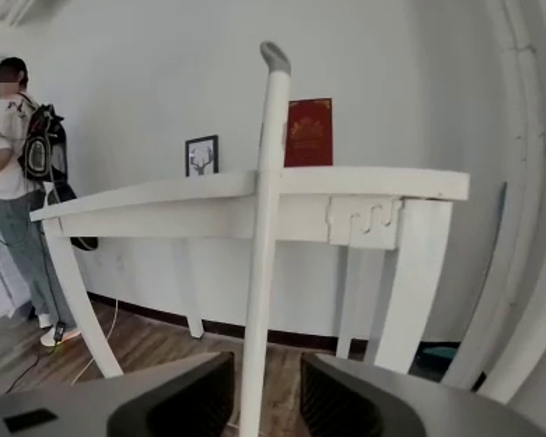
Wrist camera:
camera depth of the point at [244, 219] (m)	0.23
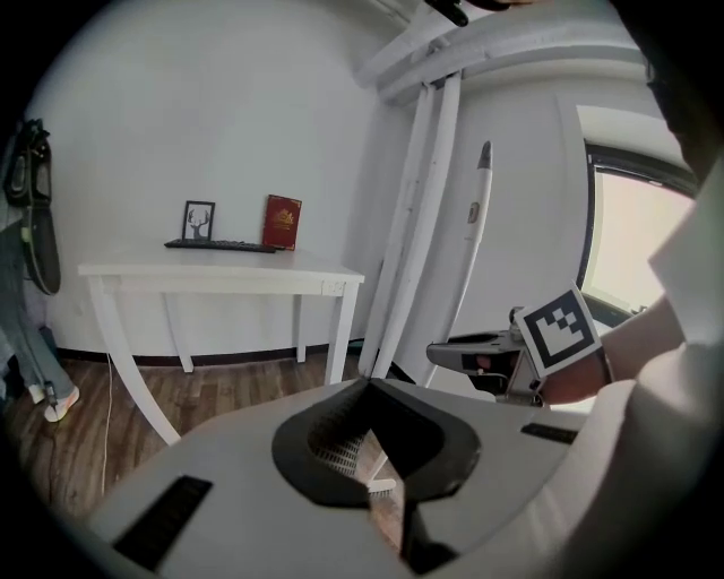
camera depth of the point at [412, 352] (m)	1.05
